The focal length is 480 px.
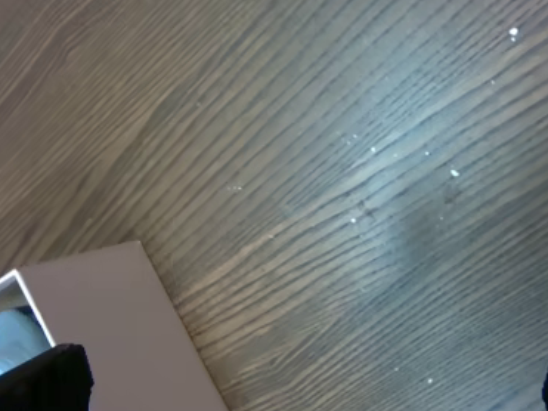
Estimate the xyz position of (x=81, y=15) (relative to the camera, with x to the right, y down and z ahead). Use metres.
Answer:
(-0.144, -0.144, 0.370)

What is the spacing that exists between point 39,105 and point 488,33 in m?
0.334

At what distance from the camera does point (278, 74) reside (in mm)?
314

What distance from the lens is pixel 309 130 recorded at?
30.9 cm

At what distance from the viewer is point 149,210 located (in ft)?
1.181

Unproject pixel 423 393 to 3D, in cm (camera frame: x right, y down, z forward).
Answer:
(9.4, 11.8, 29.4)

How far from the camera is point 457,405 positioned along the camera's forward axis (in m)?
0.287

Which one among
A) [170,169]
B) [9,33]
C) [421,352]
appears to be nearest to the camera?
[421,352]

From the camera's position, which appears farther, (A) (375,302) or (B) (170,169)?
(B) (170,169)

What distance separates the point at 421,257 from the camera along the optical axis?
0.946 ft

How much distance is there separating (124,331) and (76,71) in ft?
0.662

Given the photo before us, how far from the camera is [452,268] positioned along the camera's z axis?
0.282m

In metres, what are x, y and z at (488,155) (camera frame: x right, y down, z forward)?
(0.125, -0.029, 0.269)

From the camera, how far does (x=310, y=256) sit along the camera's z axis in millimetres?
316

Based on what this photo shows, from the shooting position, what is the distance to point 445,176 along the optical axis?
0.279 m

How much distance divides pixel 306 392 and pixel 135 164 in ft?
0.666

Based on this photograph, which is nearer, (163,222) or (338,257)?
(338,257)

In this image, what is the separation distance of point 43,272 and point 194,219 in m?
0.102

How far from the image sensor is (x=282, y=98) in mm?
314

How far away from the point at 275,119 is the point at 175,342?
0.553ft

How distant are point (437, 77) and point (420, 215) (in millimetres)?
83

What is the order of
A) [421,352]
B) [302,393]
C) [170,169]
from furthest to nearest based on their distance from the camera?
[170,169], [302,393], [421,352]

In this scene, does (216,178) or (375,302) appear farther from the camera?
(216,178)
